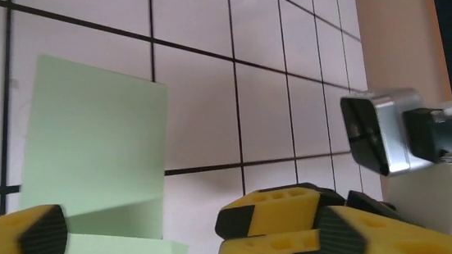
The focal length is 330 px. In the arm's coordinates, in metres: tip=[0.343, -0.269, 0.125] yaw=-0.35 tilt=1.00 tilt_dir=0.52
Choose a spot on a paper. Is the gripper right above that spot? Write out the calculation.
Paper: at (95, 142)
Spot straight below the gripper: (37, 201)
Error right in the image ≈ 0.032 m
Error up in the image ≈ 0.035 m
Image right, in the arm's axes = (cos(yaw), sin(yaw)) = (cos(-0.35), sin(-0.35)) = (0.939, -0.343)
Image up, in the arm's axes = (-sin(yaw), cos(yaw)) = (0.343, 0.939)
Move = error right · image right + error up · image up = 0.032 · (0.939, -0.343) + 0.035 · (0.343, 0.939) = (0.042, 0.022) m
Target = tip + move = (0.343, -0.269) + (0.042, 0.022) = (0.385, -0.247) m
Length of the move = √(0.042² + 0.022²) = 0.047 m
Lined up (within 0.02 m)? 0.047 ≥ 0.02, so no
